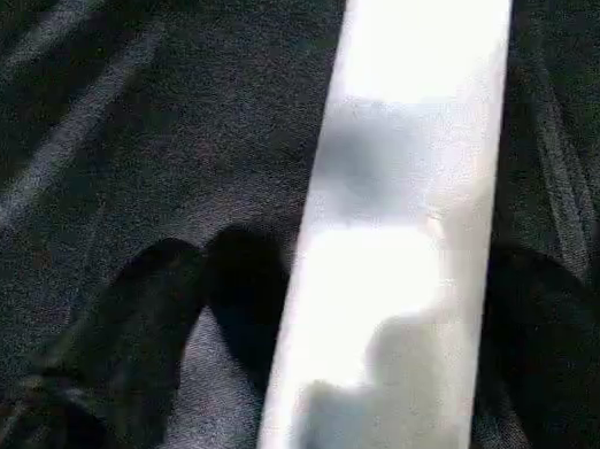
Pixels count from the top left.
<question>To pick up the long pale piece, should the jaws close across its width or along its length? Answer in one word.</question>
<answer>Width</answer>
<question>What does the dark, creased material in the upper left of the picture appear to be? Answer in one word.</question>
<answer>Fabric</answer>
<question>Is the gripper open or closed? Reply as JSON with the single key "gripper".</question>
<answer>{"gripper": "open"}</answer>
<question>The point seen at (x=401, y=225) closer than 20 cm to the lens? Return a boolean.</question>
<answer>True</answer>
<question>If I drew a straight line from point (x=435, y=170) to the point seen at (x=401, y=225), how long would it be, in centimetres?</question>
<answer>It's about 1.2 cm.</answer>
